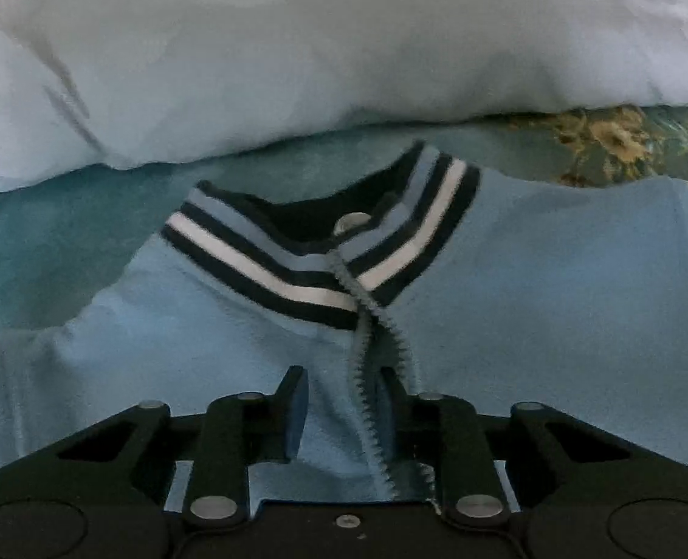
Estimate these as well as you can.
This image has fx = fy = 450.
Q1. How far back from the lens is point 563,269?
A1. approx. 18.5 cm

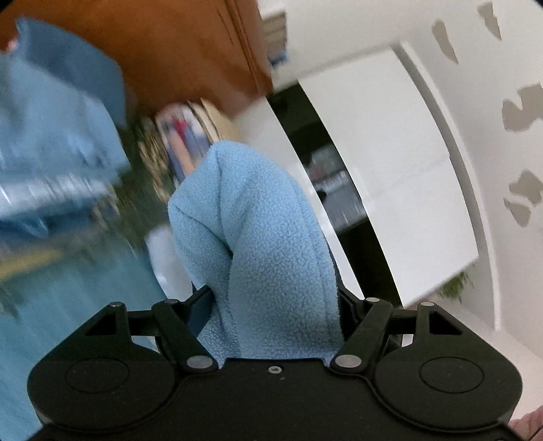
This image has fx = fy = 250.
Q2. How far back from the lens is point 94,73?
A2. approx. 37.4 cm

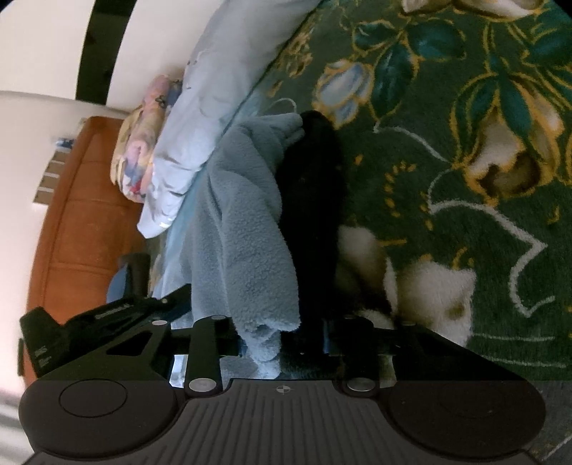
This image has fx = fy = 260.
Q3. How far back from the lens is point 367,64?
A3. approx. 16.0 cm

